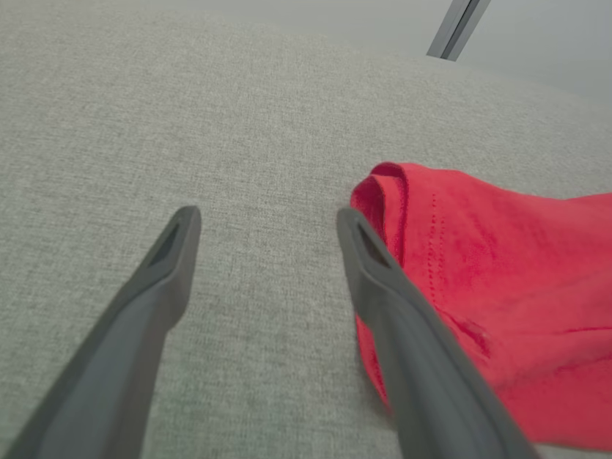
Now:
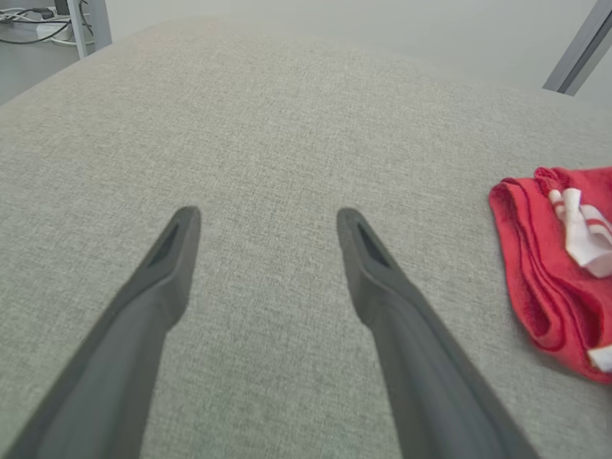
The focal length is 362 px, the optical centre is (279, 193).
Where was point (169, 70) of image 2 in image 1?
out of view
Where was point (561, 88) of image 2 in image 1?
[443, 54]
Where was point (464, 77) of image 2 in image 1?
[334, 47]
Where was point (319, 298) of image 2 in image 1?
hidden
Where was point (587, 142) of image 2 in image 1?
[458, 114]
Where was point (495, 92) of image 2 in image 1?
[366, 62]
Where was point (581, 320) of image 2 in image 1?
hidden
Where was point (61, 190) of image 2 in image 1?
out of view
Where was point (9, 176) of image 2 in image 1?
out of view
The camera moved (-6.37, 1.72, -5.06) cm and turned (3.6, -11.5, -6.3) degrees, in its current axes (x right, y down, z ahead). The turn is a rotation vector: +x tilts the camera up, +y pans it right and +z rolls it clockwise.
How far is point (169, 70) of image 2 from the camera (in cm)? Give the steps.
Match in image 1: out of view, so can't triangulate
Estimated depth ≈ 31.6 cm
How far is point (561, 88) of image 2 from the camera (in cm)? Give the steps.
Match in image 1: (443, 54)
Lens distortion: too large to triangulate
Estimated depth ≈ 67.0 cm
